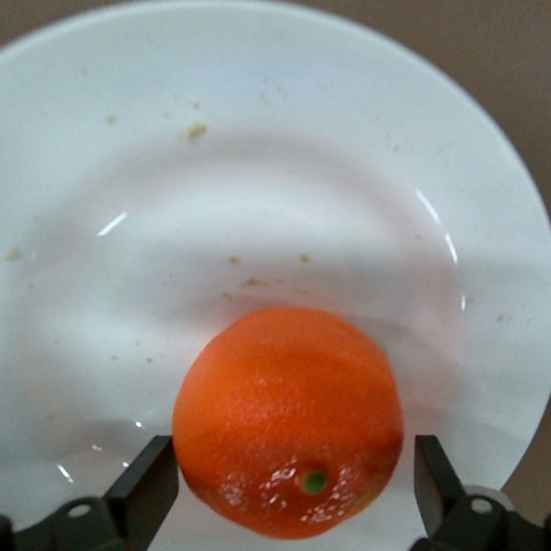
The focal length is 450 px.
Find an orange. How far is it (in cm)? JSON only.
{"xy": [288, 416], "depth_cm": 12.1}
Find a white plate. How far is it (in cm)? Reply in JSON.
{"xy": [173, 167], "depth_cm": 13.5}
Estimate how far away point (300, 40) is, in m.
0.121
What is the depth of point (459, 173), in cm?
14.3
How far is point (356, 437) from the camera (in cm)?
12.5
